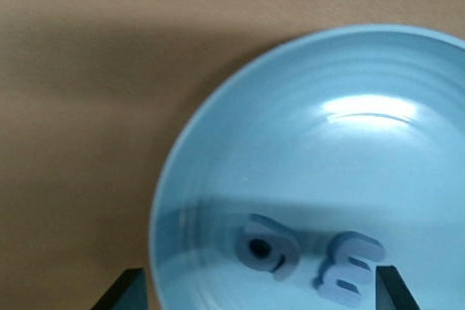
to reach the glossy round blue plate @ column 398, row 136 the gripper should move how much each direction in its frame
That's 6.4cm to the right, 5.4cm up and 2.7cm forward.
